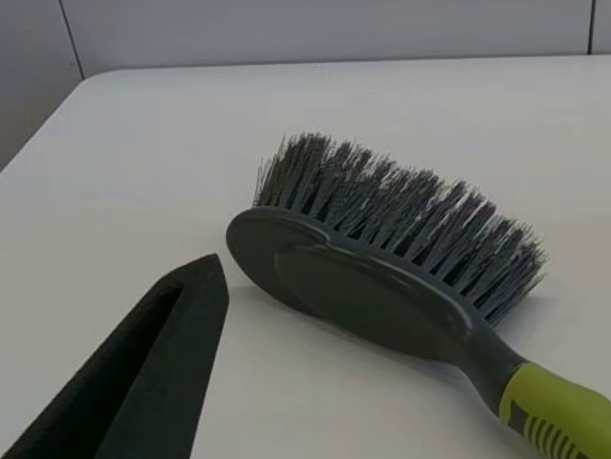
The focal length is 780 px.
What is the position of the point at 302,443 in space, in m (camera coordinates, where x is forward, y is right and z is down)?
(0.287, -0.001, 0.079)

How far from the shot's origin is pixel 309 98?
0.580m

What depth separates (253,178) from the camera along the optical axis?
18.82 inches

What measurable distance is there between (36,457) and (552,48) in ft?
1.958

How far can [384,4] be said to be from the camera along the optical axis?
0.614 meters

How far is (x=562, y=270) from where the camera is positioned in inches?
14.18

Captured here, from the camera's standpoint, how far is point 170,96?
23.94 inches

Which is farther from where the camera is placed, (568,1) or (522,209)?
(568,1)

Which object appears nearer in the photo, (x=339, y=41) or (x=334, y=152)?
(x=334, y=152)

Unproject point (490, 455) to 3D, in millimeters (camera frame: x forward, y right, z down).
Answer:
(267, 66, 81)

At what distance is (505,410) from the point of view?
26.0 centimetres

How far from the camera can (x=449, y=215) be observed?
1.104ft

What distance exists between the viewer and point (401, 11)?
0.615 m

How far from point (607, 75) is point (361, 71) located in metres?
0.189

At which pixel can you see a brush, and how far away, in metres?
(472,331), 0.286 metres

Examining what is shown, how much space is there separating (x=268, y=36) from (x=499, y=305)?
38.5 centimetres

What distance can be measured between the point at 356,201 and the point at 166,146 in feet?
0.714

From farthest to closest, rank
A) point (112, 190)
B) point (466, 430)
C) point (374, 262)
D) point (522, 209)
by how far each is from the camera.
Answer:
point (112, 190) > point (522, 209) > point (374, 262) > point (466, 430)
